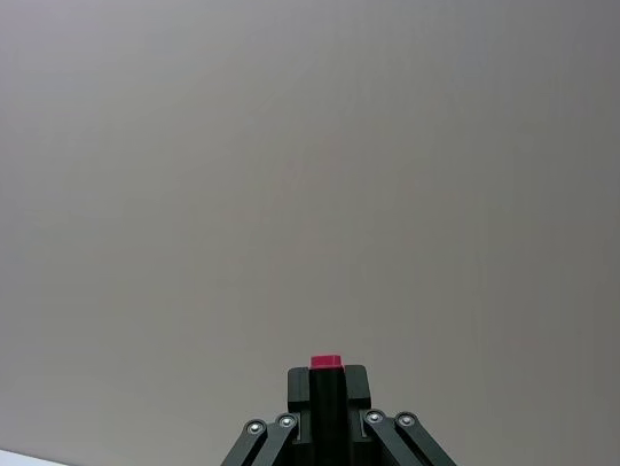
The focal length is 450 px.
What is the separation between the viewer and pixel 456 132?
1.077ft

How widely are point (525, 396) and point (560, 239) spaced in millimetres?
118

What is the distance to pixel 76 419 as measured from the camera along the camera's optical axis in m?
0.48

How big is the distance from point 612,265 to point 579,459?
0.14 m

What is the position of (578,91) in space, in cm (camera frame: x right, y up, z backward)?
(17.8, 9.4, -29.7)

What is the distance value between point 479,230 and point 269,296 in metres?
0.18

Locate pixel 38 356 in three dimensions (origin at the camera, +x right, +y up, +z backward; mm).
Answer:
(-299, -136, -494)

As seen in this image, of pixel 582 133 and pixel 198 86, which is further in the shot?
pixel 198 86

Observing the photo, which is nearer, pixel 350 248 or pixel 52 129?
pixel 350 248

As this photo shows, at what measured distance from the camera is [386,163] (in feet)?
1.14

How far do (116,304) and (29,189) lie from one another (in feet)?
0.51

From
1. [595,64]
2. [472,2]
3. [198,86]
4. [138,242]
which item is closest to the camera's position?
[595,64]

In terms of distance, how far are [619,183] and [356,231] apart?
0.18m

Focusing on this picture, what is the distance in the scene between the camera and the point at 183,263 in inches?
16.65

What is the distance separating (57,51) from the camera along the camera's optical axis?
1.454 feet

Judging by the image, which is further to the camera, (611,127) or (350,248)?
(350,248)

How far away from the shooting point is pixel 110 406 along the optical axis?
46.8cm

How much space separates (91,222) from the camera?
0.45m

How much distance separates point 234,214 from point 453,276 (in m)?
0.19

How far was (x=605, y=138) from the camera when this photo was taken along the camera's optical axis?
29.4cm

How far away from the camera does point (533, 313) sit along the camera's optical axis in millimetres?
319

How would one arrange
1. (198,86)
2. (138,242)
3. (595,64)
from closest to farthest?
1. (595,64)
2. (198,86)
3. (138,242)

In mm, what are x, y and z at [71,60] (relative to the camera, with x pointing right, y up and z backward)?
(-229, 166, -439)
